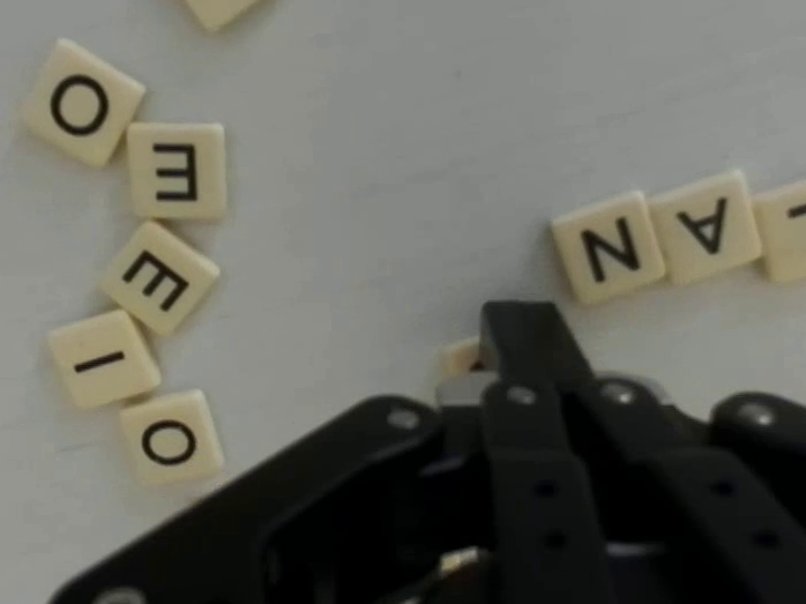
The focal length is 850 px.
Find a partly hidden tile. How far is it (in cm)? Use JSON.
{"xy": [176, 151], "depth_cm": 16.4}
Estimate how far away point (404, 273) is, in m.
0.174
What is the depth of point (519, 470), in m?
0.101
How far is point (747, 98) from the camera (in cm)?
16.3
